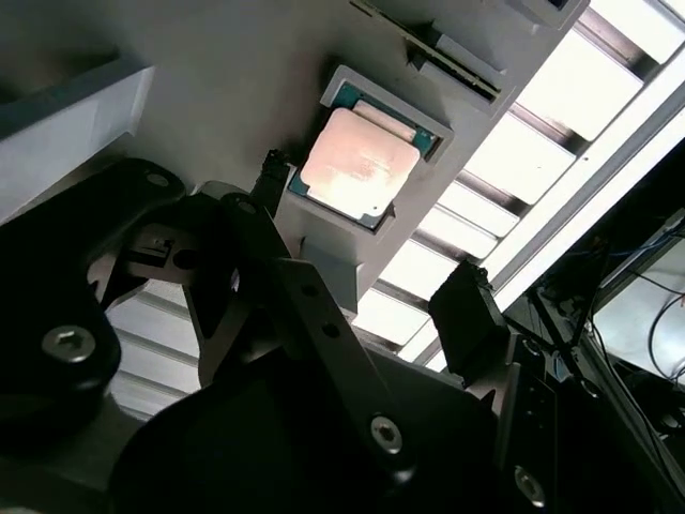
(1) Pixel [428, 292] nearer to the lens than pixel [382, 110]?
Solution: no
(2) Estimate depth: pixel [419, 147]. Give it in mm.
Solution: 184 mm
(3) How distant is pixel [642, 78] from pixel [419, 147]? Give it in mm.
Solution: 104 mm
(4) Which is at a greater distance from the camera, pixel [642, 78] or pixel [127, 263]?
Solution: pixel [642, 78]
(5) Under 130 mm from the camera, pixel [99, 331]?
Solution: yes
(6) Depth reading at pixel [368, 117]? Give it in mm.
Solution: 177 mm
